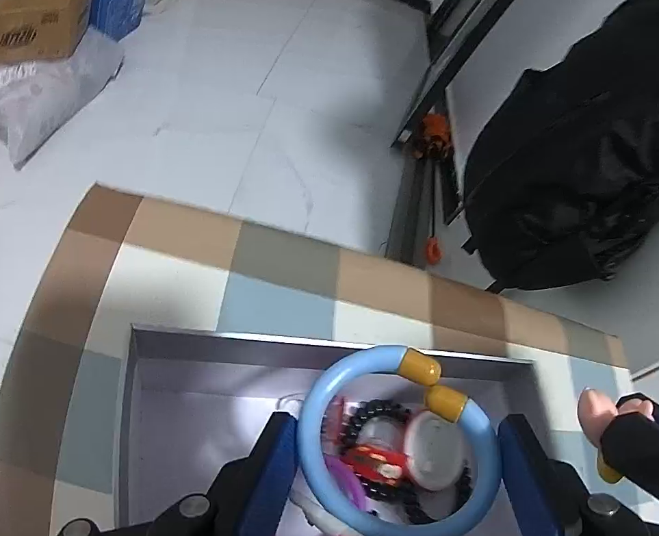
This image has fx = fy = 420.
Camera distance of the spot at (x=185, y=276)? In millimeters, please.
That's 216mm.
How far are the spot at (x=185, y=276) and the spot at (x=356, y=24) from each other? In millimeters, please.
It's about 1672mm.
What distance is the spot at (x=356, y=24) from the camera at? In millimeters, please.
1538mm, roughly.
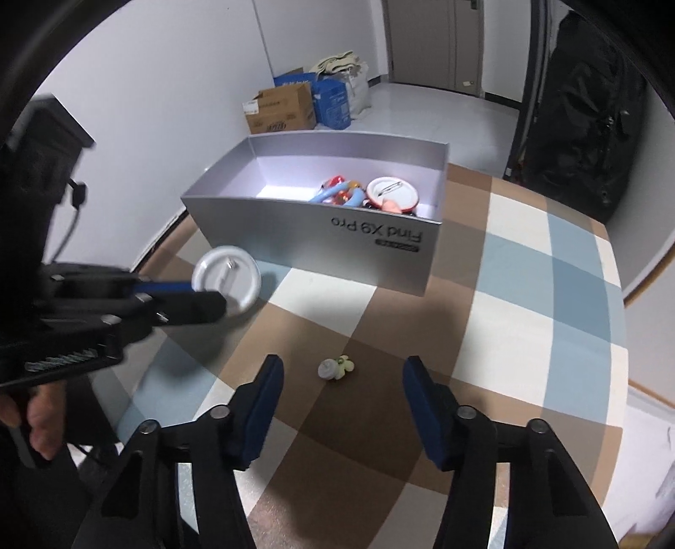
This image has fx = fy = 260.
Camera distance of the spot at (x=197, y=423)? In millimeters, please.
That's 65mm.
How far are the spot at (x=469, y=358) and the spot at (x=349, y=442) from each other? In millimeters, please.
It's about 82mm.
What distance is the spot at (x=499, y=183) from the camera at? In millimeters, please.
221mm, roughly.
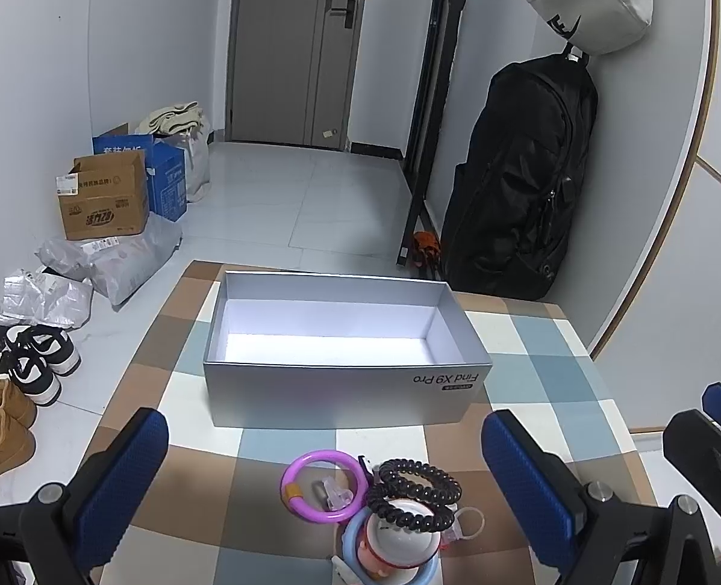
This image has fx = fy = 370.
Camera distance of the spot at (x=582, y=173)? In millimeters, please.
That's 471mm.
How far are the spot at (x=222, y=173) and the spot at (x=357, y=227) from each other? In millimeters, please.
It's about 867mm.
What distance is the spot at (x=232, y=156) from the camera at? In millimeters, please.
2080mm, roughly.
